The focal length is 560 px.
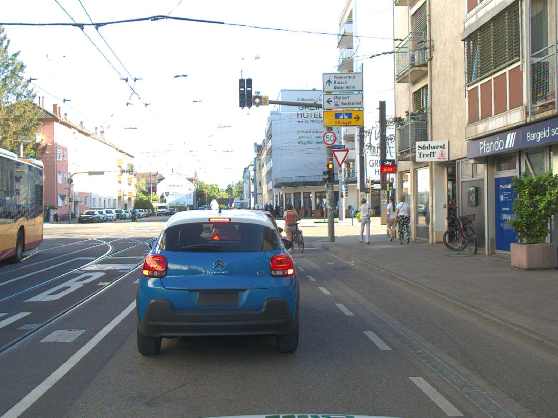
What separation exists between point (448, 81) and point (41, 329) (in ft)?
47.0

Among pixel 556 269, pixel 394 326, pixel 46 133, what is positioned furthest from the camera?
pixel 46 133

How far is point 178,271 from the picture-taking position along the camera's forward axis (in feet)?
18.3

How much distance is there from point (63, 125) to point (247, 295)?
238 feet

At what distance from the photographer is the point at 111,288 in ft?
34.7

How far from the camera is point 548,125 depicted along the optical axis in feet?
36.8

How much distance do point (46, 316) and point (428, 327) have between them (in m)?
5.32

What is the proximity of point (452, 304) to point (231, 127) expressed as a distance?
2344 inches

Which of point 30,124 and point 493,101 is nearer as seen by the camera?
point 493,101

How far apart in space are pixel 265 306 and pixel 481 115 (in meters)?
10.3

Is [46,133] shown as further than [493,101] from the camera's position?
Yes

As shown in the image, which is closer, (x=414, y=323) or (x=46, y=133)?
(x=414, y=323)

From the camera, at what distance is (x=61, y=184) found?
2785 inches

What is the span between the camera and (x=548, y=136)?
11.2m

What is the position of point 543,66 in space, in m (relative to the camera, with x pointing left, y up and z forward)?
(-5.29, 2.71, 11.22)

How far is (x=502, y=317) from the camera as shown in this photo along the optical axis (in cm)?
720

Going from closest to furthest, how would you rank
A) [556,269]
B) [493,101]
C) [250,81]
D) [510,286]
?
1. [510,286]
2. [556,269]
3. [493,101]
4. [250,81]

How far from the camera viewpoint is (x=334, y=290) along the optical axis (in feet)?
34.8

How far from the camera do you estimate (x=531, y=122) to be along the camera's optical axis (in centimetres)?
1199

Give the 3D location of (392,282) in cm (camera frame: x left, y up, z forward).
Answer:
(-230, -142, 1139)

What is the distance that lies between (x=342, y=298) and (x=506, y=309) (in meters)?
2.93

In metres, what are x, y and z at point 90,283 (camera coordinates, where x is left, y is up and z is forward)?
(3.76, -1.41, 11.21)

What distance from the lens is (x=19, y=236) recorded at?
15.7 m
